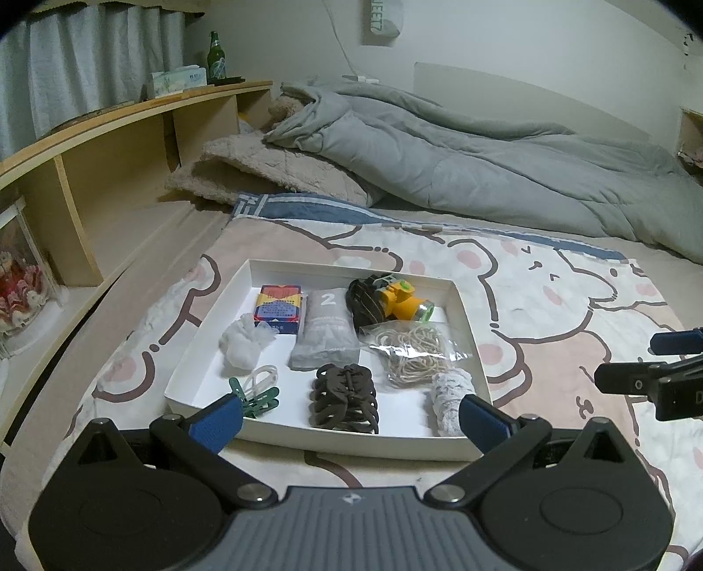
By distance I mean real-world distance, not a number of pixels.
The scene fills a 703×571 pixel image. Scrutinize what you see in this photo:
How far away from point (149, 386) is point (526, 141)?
124.6cm

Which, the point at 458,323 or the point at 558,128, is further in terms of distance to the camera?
the point at 558,128

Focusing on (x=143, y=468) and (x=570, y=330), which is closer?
(x=143, y=468)

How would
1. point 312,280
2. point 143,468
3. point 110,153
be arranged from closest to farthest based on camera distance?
1. point 143,468
2. point 312,280
3. point 110,153

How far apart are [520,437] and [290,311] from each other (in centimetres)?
37.7

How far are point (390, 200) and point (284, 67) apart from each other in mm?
780

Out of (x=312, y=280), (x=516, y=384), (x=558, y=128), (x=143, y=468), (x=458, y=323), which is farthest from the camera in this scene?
(x=558, y=128)

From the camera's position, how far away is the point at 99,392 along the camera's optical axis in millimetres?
295

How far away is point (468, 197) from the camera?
0.739 metres

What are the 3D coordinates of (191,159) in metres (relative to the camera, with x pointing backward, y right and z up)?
(-0.954, -0.558, 0.565)

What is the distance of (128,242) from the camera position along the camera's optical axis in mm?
569

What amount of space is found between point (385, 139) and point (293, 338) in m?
0.580

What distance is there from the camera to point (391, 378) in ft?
1.195

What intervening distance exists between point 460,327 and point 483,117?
0.905 metres

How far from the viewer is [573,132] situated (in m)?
0.900

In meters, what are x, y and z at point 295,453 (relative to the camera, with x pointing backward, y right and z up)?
(-0.295, -0.053, -0.128)

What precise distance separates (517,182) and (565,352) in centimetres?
53.8

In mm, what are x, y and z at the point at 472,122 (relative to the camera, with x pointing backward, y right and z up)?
(-878, 398, 647)

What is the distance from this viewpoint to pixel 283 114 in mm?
686

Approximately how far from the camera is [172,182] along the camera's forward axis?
2.259ft

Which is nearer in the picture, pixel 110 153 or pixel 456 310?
pixel 456 310

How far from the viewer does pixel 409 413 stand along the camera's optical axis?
33.8cm

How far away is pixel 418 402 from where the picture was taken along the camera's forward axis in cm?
34.8
